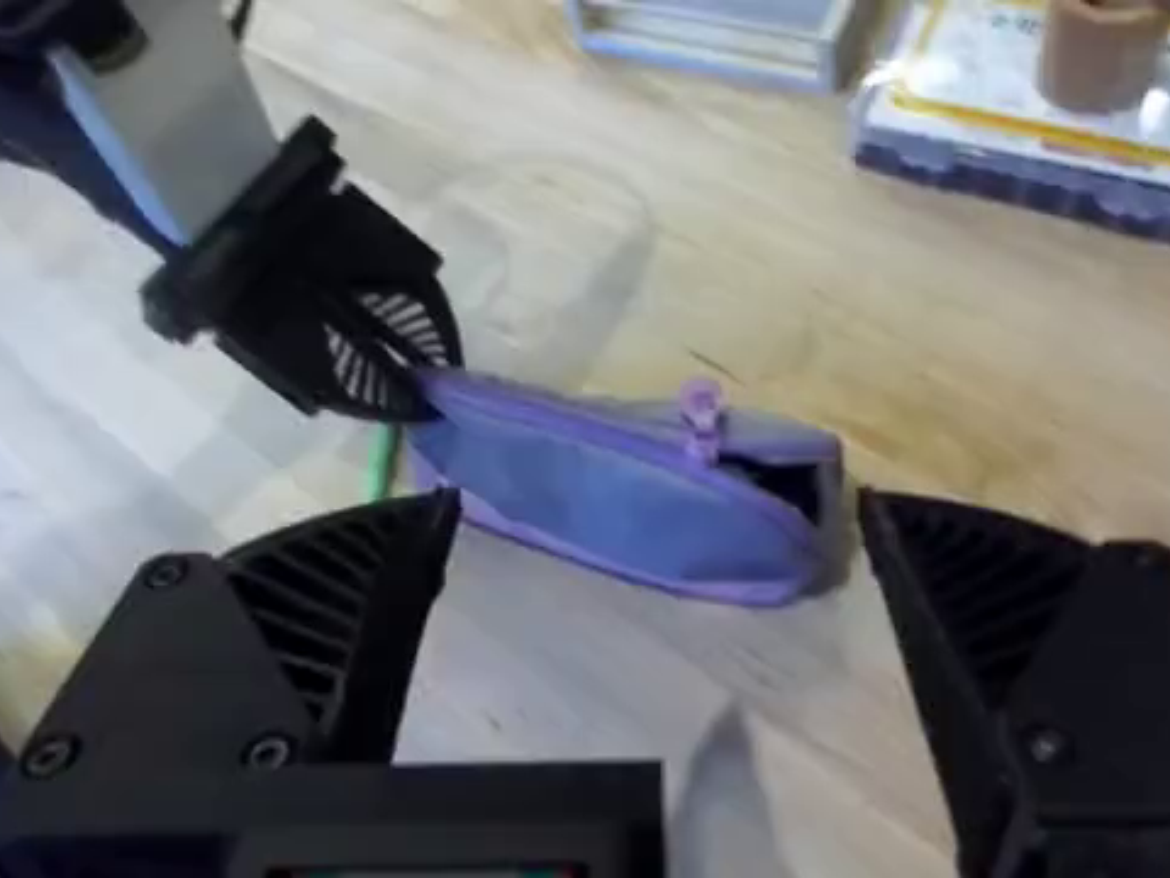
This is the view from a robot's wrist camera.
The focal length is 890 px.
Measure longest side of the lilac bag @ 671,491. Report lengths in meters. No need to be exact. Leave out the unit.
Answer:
0.21
